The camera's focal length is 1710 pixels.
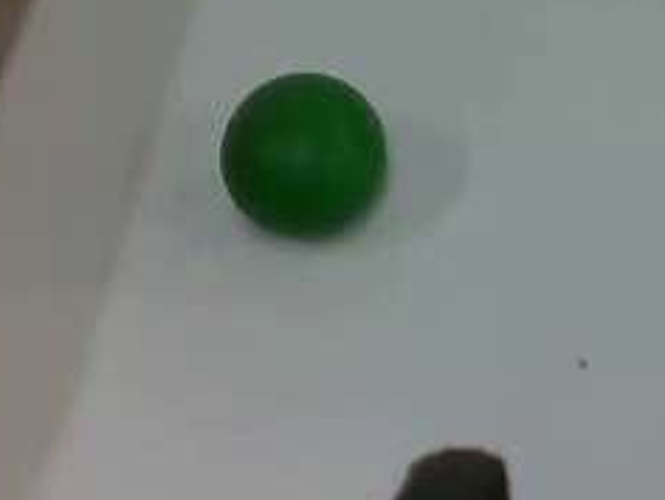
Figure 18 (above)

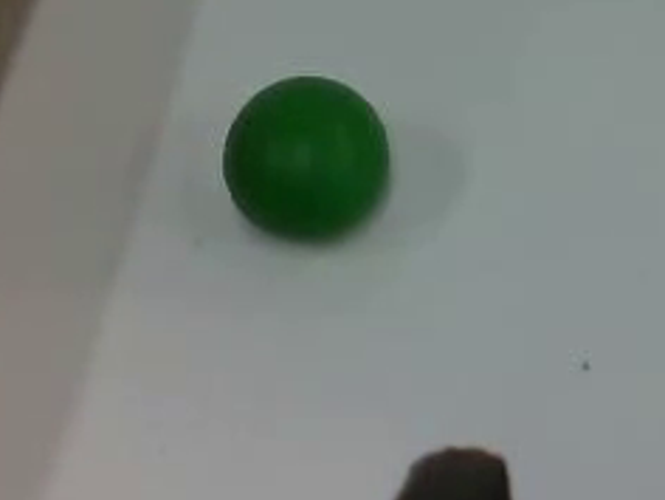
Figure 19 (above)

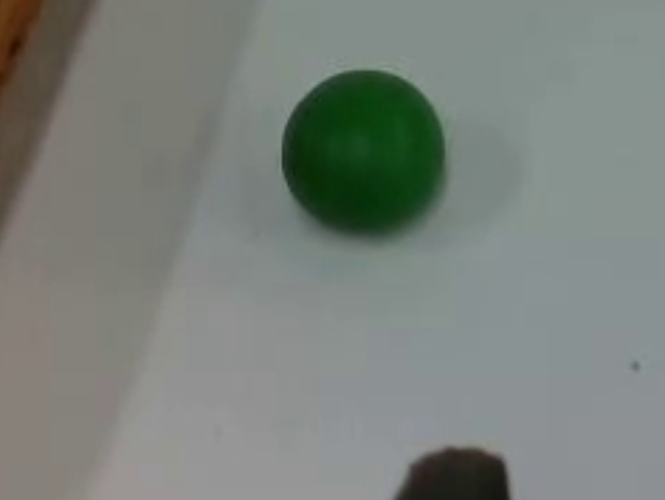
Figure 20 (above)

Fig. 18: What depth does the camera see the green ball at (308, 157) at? approximately 45.1 cm
